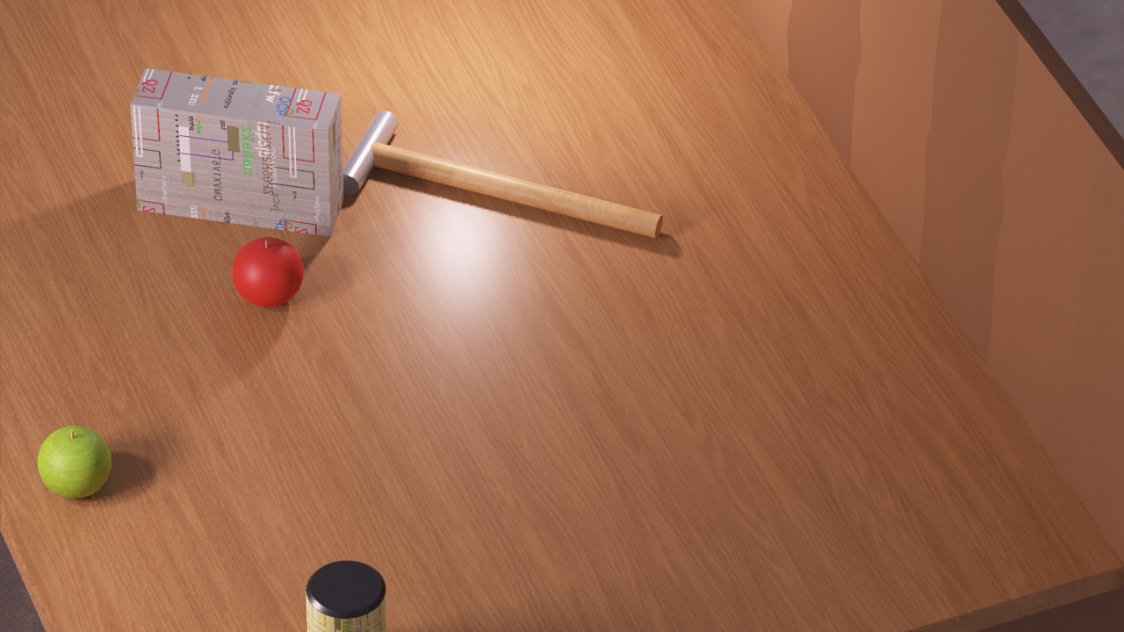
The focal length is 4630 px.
Checking: how far is the hammer @ 485,182 from the box @ 238,152 in feet? Return JSON. -> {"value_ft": 0.9}
Estimate the distance from the camera to the box @ 238,152. Report lengths in feet. Return JSON. -> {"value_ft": 15.6}
what depth is the hammer @ 485,182 at
Report lengths in feet. Return JSON. -> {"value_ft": 15.9}
How far from the spot at pixel 528,175 is the spot at pixel 158,132 in feet? Return JSON. -> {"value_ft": 1.3}
What's the distance from my viewpoint to the spot at pixel 158,132 in feet? Return JSON. -> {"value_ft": 15.6}
the spot at pixel 241,217 further than 10 ft from cam
Return JSON. -> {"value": true}
How much distance separates the camera from the spot at pixel 46,463 in feet? Return JSON. -> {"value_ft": 14.7}
